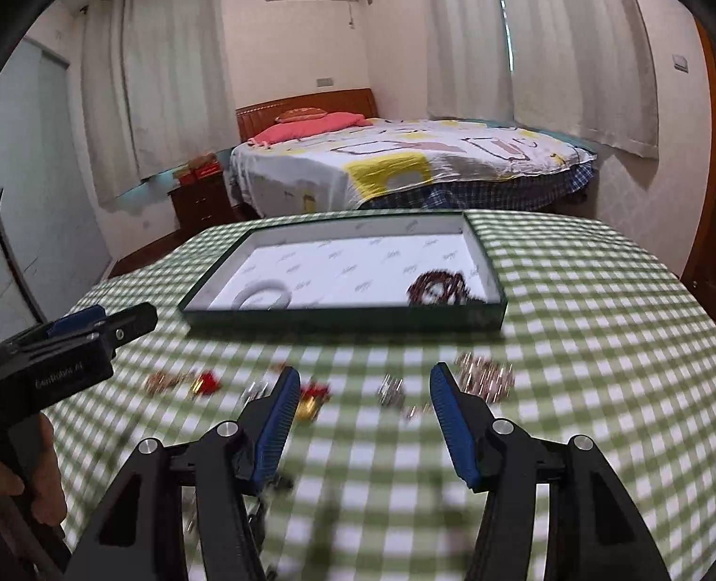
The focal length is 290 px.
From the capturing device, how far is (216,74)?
5.494ft

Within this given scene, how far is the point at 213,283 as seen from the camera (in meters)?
0.345

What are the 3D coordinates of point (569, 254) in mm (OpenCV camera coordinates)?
(294, -54, 323)

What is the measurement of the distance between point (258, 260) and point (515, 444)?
409mm

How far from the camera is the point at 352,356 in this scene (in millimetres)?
238

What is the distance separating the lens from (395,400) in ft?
0.641

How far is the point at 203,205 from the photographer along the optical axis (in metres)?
1.938

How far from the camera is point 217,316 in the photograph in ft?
0.875

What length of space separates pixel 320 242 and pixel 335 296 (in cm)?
14.7

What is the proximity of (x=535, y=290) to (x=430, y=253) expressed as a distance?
141 millimetres

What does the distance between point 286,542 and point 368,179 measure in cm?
61.9

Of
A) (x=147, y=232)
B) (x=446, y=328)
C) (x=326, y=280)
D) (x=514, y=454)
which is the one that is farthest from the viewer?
(x=147, y=232)

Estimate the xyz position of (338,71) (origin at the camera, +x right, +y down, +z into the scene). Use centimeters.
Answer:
(-20.5, -218.1, 226.3)

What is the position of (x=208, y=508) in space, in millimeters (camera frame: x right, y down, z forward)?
(-34, 48, 44)

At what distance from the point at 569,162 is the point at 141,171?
2831 mm

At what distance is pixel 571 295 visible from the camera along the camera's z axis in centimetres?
25.6

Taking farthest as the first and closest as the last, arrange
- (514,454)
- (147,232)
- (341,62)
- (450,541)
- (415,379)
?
(341,62) > (147,232) > (415,379) > (450,541) > (514,454)

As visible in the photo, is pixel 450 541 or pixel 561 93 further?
pixel 561 93

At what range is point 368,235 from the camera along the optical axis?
1.370 feet

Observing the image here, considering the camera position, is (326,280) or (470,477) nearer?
(470,477)

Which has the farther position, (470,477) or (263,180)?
(263,180)

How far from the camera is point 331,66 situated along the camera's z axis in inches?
86.82

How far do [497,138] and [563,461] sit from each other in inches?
51.48
